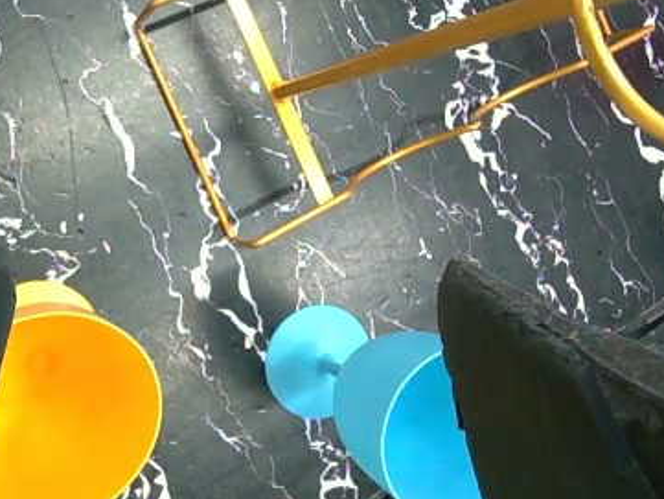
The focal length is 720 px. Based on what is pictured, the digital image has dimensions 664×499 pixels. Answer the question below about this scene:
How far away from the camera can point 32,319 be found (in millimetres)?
272

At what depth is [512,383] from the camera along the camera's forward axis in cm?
11.6

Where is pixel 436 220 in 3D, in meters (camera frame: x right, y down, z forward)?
(0.072, -0.021, 0.519)

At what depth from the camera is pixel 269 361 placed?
47.1 cm

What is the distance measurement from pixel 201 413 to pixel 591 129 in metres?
0.357

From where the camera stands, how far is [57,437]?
0.323 meters

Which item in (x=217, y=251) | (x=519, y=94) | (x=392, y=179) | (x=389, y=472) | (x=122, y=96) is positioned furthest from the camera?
(x=519, y=94)

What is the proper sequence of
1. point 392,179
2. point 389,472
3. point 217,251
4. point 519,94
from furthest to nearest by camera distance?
point 519,94 > point 392,179 > point 217,251 > point 389,472

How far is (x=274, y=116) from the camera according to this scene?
466 mm

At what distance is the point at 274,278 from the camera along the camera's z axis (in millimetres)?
471

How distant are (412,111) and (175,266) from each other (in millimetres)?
197

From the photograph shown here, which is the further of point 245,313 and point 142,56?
point 245,313

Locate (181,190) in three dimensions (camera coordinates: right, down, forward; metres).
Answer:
(-0.094, -0.037, 0.443)

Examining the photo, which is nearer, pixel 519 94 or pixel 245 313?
pixel 245 313

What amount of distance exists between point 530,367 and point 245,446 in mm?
385

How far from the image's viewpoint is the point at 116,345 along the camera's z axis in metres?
0.285

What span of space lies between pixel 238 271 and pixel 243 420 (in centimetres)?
9.5

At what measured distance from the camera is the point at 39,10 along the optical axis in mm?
402

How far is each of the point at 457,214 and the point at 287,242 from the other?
0.421 feet

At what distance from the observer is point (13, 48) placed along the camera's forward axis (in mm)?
397

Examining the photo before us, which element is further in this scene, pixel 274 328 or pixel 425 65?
pixel 425 65

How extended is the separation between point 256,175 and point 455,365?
0.335 metres

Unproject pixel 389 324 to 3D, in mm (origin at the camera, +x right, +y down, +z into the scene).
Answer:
(37, 50, 507)
